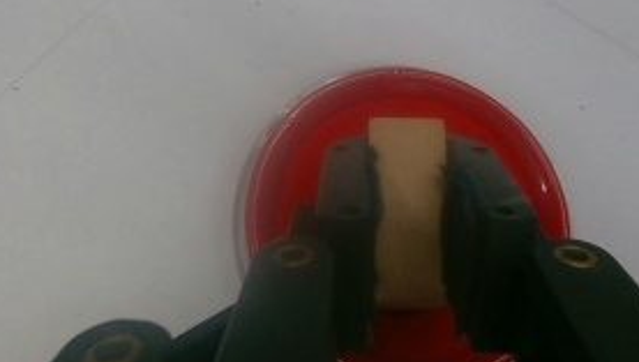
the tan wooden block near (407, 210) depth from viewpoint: 92 mm.
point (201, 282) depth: 121 mm.
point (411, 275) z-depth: 89 mm.
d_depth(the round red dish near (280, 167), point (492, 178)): 34 mm.
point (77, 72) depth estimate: 136 mm.
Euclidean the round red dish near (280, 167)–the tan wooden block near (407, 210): 35 mm.
